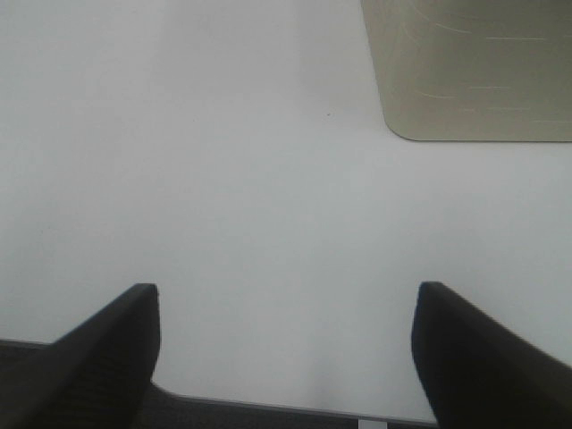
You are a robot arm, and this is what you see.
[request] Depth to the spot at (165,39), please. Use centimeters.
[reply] Its depth is about 49.8 cm.
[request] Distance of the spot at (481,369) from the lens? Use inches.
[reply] Around 3.4 in.
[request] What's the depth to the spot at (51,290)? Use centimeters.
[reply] Around 33.8 cm.
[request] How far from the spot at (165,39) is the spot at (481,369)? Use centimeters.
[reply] Somewhere around 49.3 cm.
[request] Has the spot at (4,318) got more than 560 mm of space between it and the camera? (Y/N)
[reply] N
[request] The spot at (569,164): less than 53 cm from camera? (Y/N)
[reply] Y
